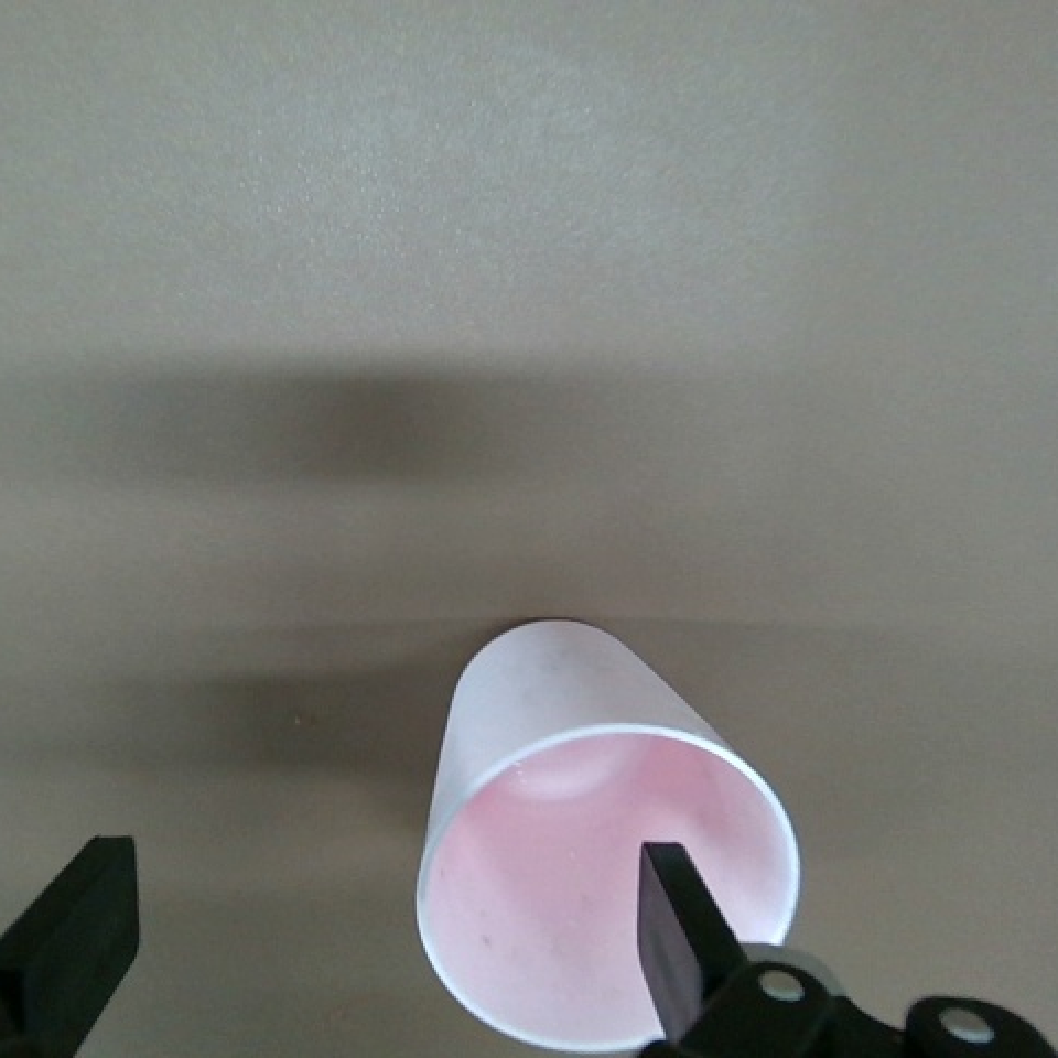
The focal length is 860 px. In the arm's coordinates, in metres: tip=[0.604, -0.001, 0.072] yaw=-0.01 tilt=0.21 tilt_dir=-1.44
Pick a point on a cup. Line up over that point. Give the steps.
Cup: at (578, 761)
Where the gripper would land: (399, 677)
Gap right in the picture ≈ 0.050 m
Gap up in the picture ≈ -0.025 m
Picture right, in the arm's axes = (cos(yaw), sin(yaw)) = (cos(-0.01), sin(-0.01)) = (1.000, -0.010)
Picture up, in the arm's axes = (-sin(yaw), cos(yaw)) = (0.010, 1.000)
Move = gap right × picture right + gap up × picture up = 0.050 × (1.000, -0.010) + (-0.025) × (0.010, 1.000) = (0.050, -0.026) m
Target = tip + move = (0.604, -0.001) + (0.050, -0.026) = (0.654, -0.027) m
Distance to move = √(0.050² + (-0.026)²) = 0.056 m
Lined up already (within 0.02 m)? 0.056 ≥ 0.02, so no
